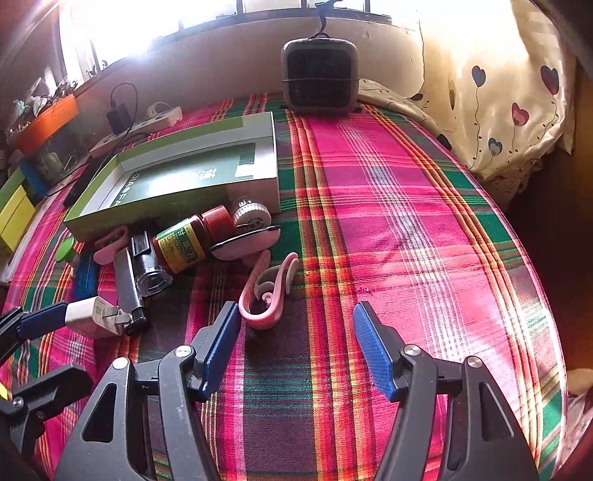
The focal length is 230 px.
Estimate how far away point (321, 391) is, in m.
0.102
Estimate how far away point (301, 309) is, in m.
0.131
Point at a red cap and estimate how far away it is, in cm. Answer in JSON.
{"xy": [219, 222], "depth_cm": 14.4}
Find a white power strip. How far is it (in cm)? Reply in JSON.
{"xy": [165, 119], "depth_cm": 35.5}
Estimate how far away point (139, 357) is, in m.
0.112
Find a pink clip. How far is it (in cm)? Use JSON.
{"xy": [260, 288], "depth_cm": 13.3}
